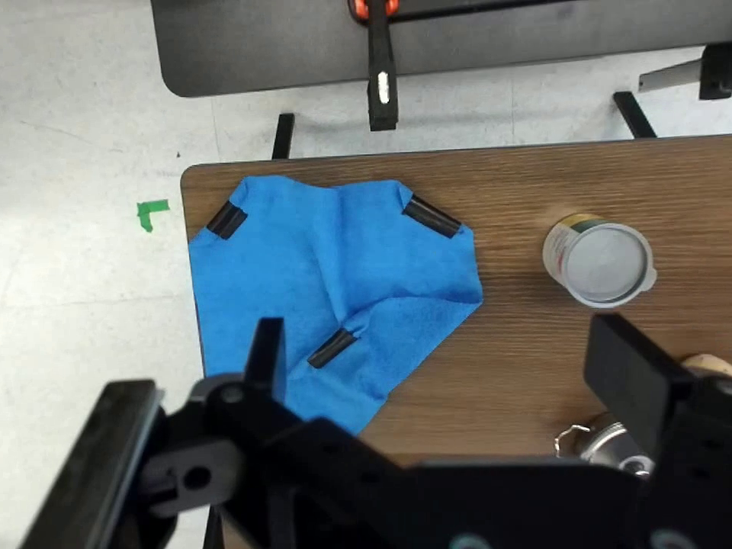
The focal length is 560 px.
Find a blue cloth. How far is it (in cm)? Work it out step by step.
Position in the image: (329, 261)
Edge pixels: (243, 222), (415, 367)
Size in the image = √((415 - 243)² + (367 - 222)²) = 225 px
Physical size ≈ 19.9 cm
Distance = focal length × physical size / size in the image = 560 × 19.9 / 225 = 49.5 cm
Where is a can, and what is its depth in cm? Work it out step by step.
Position in the image: (597, 254)
Edge pixels: (585, 304), (612, 222)
Size in the image = √((612 - 585)² + (304 - 222)²) = 86 px
Physical size ≈ 6.2 cm
Distance = focal length × physical size / size in the image = 560 × 6.2 / 86 = 40.4 cm
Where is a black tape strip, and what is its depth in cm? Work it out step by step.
Position in the image: (421, 210)
Edge pixels: (408, 203), (456, 233)
Size in the image = √((456 - 408)² + (233 - 203)²) = 57 px
Physical size ≈ 4.7 cm
Distance = focal length × physical size / size in the image = 560 × 4.7 / 57 = 46.2 cm
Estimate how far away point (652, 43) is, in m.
0.370
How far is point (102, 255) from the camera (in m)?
1.224
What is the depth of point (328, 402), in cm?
52.4
